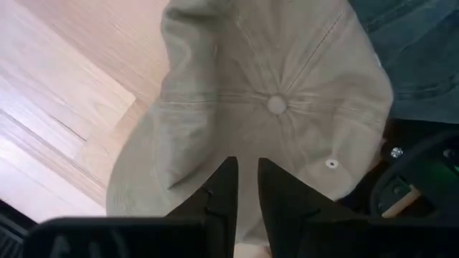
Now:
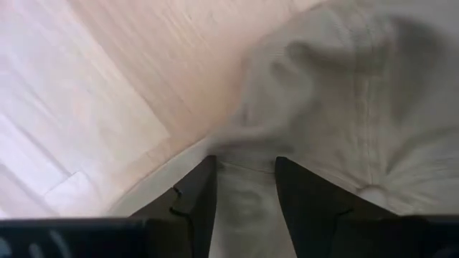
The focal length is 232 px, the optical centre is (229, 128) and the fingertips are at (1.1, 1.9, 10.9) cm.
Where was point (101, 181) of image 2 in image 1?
[104, 141]
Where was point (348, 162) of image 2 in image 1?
[253, 83]
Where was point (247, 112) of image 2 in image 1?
[171, 63]
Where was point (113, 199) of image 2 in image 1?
[115, 152]
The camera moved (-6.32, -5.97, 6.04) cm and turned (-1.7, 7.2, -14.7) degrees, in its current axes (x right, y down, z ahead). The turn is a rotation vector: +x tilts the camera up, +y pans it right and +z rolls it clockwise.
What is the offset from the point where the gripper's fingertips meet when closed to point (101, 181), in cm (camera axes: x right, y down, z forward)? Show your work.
Same point in image 1: (104, 141)
Lens distortion: small
With the camera's turn undone = (104, 141) rotated by (1.7, -7.2, 14.7) degrees = (65, 96)
Parallax in y = 96 - 181 = -85 px
Pixels from centre = 96 - 128 = -32 px
Depth = (focal length × move down - pixels from centre × move ahead) / parallax = (232 × (-5.97) - (-32) × 6.04) / (-85) = (-1385.04 - (-193.28)) / (-85) = -1191.76 / (-85) = 14.0 cm
Right of the camera = (x - centre x) × depth / focal length = (101 - 229) × 14.0 / 232 = -7.7 cm
Down from the camera = (y - centre y) × depth / focal length = (181 - 128) × 14.0 / 232 = 3.2 cm
From the fingertips = (right, down, depth) - fingertips = (-7.7, 3.2, 14.0) - (1.1, 1.9, 10.9) = (-8.8, 1.3, 3.1) cm
If I closed now, would that point be between the fingertips? no
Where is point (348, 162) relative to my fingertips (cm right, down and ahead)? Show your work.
Same point in image 1: (253, 83)
Lens distortion: small
With the camera's turn undone = (253, 83) rotated by (1.7, -7.2, 14.7) degrees = (236, 80)
Parallax in x = 236 - 348 = -112 px
Pixels from centre = 236 - 229 = 7 px
Depth = (focal length × move right - pixels from centre × move ahead) / parallax = (232 × (-6.32) - 7 × 6.04) / (-112) = (-1466.24 - 42.28) / (-112) = -1508.52 / (-112) = 13.5 cm
Right of the camera = (x - centre x) × depth / focal length = (348 - 229) × 13.5 / 232 = 6.9 cm
Down from the camera = (y - centre y) × depth / focal length = (162 - 128) × 13.5 / 232 = 2.0 cm
From the fingertips = (right, down, depth) - fingertips = (6.9, 2.0, 13.5) - (1.1, 1.9, 10.9) = (5.8, 0.1, 2.6) cm
If I closed now, would that point be between the fingertips? no
